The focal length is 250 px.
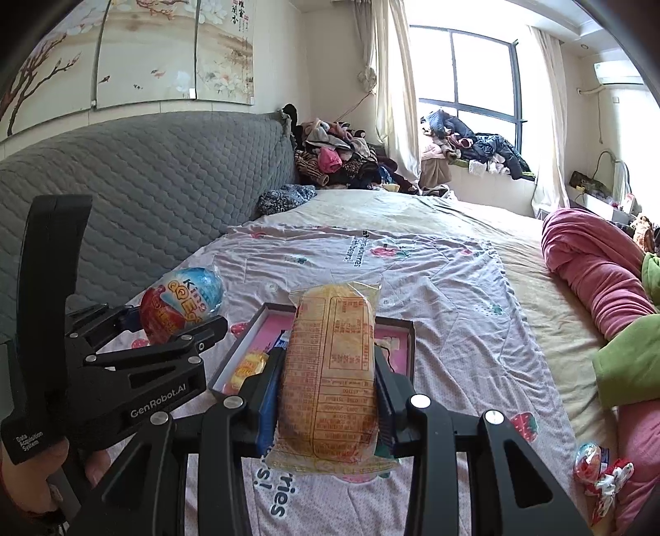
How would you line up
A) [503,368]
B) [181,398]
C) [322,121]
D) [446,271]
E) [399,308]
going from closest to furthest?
[181,398] → [503,368] → [399,308] → [446,271] → [322,121]

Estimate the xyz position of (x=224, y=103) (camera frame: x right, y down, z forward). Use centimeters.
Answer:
(-62.8, -112.6, 114.4)

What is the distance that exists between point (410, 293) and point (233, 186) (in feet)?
3.12

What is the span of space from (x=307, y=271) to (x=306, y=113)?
7.393 ft

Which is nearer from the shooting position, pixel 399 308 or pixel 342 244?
pixel 399 308

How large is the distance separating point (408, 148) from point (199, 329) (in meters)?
2.50

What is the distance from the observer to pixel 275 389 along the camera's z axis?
8.8 cm

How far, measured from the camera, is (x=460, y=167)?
2.16 metres

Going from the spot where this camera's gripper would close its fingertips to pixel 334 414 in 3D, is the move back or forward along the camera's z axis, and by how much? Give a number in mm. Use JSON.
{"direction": "back", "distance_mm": 46}

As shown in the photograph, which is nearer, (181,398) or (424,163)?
(181,398)

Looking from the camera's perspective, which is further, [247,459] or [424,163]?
[424,163]

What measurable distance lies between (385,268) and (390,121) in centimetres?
208.5

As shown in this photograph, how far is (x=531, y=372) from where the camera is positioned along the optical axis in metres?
0.34

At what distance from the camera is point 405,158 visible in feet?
6.74

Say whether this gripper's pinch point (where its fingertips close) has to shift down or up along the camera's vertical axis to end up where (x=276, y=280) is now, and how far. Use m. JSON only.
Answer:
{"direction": "up", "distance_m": 0.057}

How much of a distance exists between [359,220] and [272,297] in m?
0.61

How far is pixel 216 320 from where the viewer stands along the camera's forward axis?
17.0 centimetres

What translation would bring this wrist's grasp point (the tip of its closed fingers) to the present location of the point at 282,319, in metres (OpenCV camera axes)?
(-0.094, 0.027, 0.387)

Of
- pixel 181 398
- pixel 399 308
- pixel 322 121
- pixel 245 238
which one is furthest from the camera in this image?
pixel 322 121

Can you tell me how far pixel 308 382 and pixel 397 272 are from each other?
57.5 centimetres

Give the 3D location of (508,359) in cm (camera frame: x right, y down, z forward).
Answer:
(34.1, 13.3, 37.5)

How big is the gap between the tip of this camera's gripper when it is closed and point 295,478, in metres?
0.24

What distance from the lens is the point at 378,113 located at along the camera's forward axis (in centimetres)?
198.5

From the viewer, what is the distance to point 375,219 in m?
1.05

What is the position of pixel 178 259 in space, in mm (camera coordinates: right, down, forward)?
(-542, -107, 806)

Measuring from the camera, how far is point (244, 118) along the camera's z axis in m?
1.18

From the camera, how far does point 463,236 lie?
87.1cm
